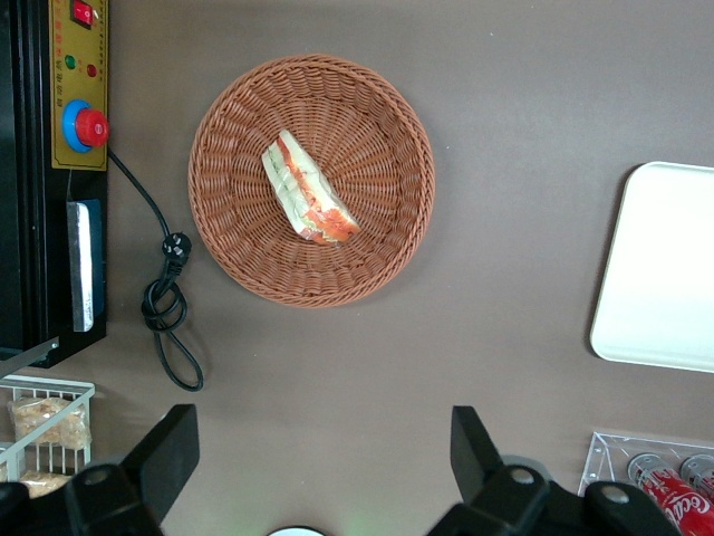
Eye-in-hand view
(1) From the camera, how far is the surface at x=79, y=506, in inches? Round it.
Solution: 4 inches
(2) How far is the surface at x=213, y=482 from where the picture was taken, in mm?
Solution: 655 millimeters
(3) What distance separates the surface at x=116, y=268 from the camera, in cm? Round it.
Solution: 59 centimeters
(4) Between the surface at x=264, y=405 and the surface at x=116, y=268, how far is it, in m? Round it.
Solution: 0.28 meters
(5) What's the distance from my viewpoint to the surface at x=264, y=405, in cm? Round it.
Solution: 63 centimeters
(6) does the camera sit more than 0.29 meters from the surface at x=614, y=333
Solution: yes
